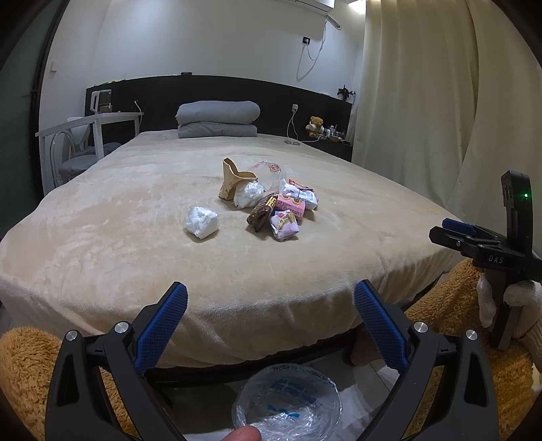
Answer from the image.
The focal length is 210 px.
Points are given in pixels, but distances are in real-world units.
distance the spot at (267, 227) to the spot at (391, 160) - 1.693 m.
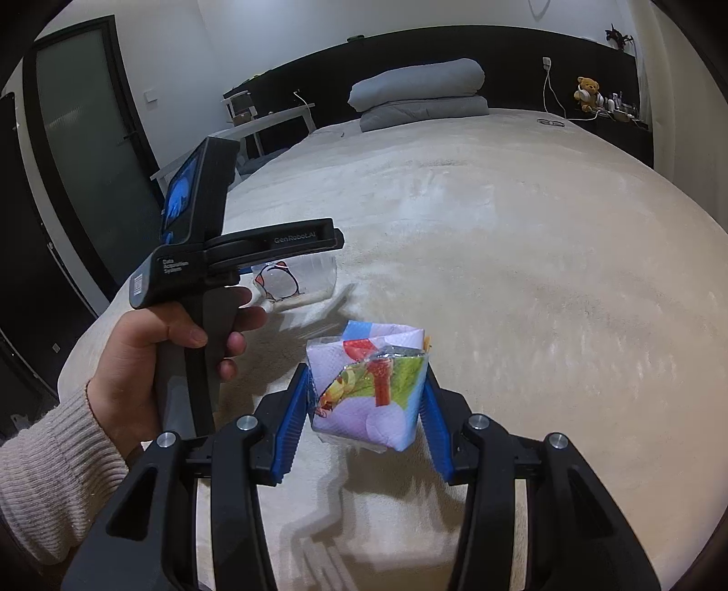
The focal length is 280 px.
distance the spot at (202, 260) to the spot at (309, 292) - 0.140 m.
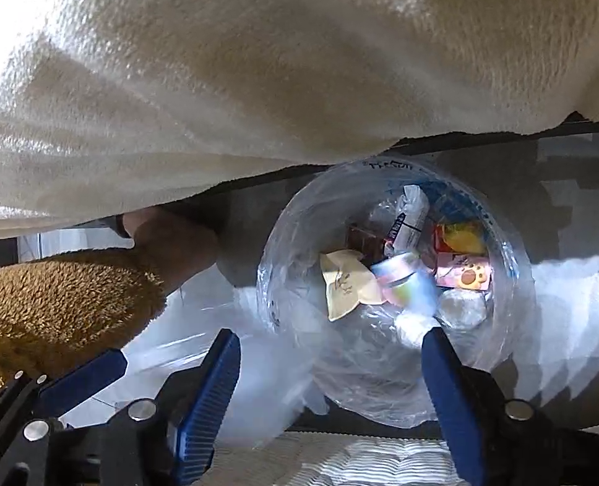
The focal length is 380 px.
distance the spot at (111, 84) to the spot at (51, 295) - 0.316 m.
